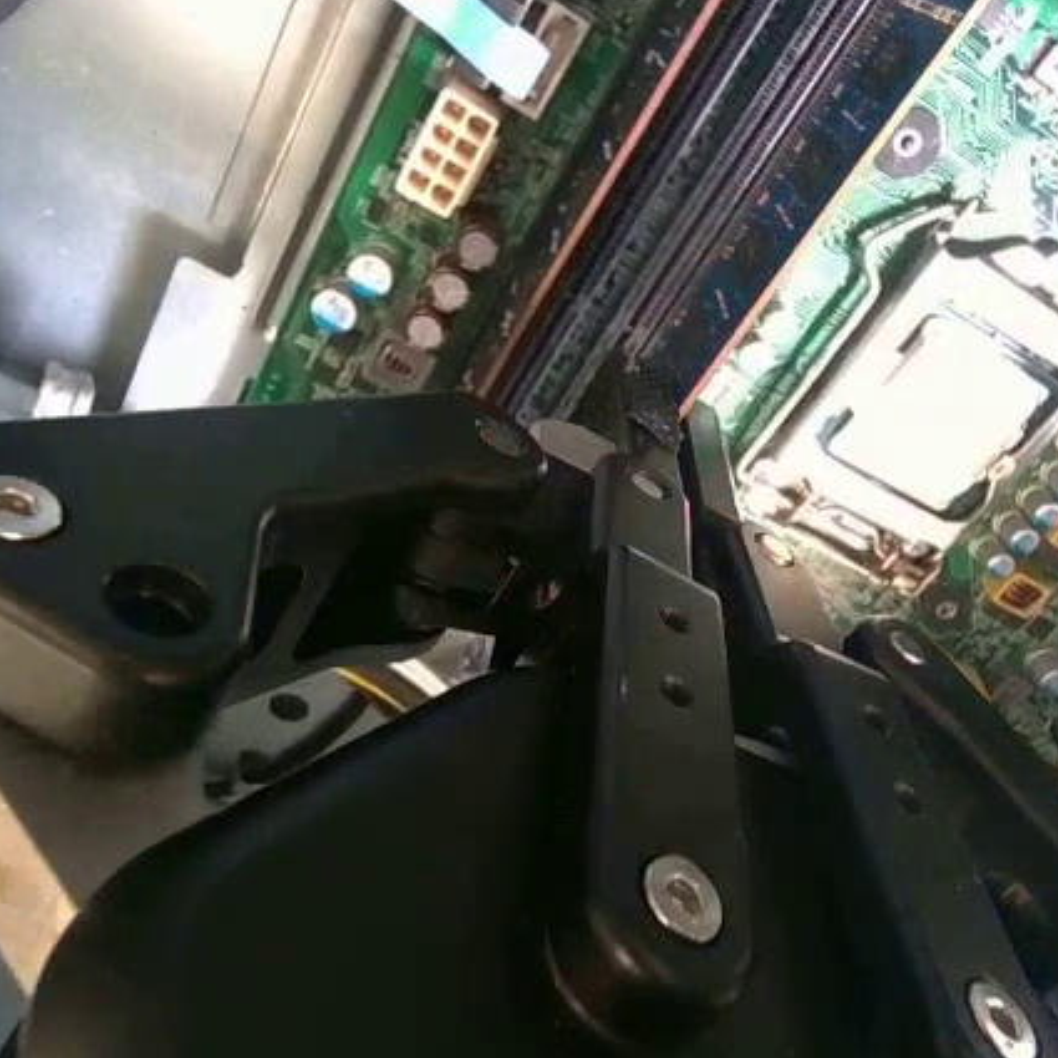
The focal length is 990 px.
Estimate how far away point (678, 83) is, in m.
0.16
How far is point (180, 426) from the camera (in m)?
0.09
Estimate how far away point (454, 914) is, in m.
0.06
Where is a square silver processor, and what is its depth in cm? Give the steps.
Position in the image: (967, 372)
Edges: (812, 531), (1041, 292)
Size in the image = sqrt((1041 - 812)**2 + (531 - 292)**2) = 331 px
Physical size ~ 6.5 cm
Distance = focal length * physical size / size in the image = 990 * 6.5 / 331 = 19.4 cm
